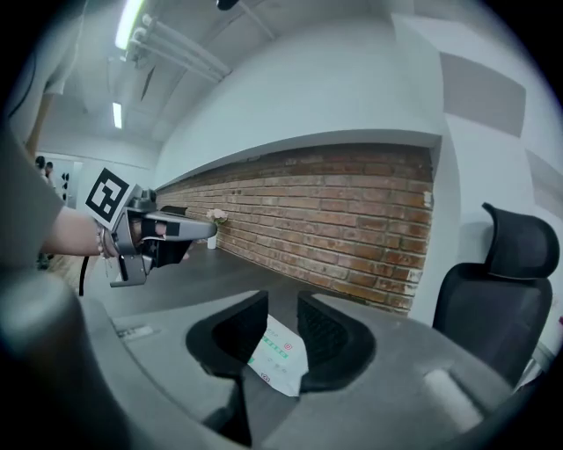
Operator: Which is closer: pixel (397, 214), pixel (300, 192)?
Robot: pixel (397, 214)
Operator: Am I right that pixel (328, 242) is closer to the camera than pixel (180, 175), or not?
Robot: yep
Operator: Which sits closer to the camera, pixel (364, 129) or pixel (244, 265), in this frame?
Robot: pixel (364, 129)
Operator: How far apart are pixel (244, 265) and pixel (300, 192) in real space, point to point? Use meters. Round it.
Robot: 0.51
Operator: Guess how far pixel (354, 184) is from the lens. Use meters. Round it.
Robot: 0.53
